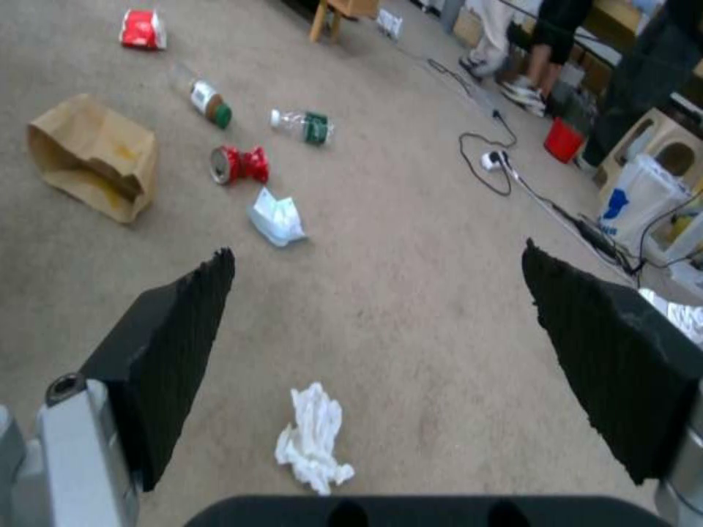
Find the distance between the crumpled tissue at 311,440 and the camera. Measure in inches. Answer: 18.4 inches
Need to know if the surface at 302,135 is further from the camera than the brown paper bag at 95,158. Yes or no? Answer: yes
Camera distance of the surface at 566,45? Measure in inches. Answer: 109.6 inches
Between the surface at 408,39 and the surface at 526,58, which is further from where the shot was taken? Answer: the surface at 526,58
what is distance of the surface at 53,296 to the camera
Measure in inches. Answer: 18.0 inches
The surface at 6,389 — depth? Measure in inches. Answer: 15.1 inches
